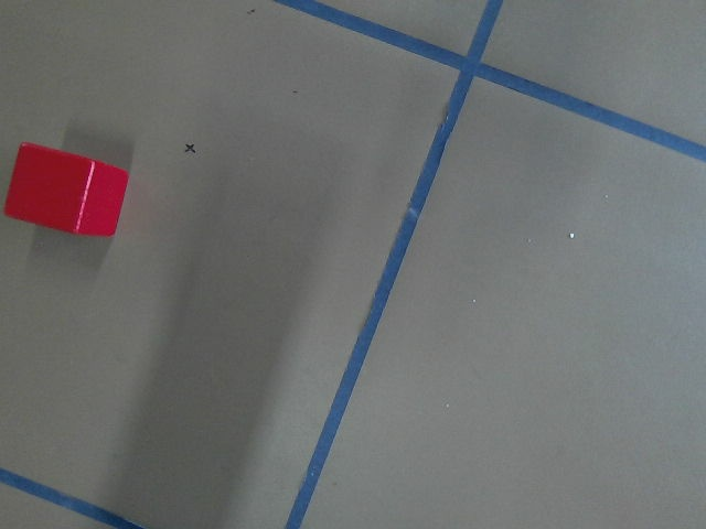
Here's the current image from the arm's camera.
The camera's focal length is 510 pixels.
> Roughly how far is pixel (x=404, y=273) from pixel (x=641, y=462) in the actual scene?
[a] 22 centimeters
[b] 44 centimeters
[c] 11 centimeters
a
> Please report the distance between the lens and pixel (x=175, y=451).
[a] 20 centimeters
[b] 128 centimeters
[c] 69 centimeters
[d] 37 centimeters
d
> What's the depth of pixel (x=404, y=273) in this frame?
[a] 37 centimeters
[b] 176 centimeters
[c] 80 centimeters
a
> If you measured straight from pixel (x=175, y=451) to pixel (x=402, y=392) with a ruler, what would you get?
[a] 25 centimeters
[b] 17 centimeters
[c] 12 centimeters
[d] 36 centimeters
b
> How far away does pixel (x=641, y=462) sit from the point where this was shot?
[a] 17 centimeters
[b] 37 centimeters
b
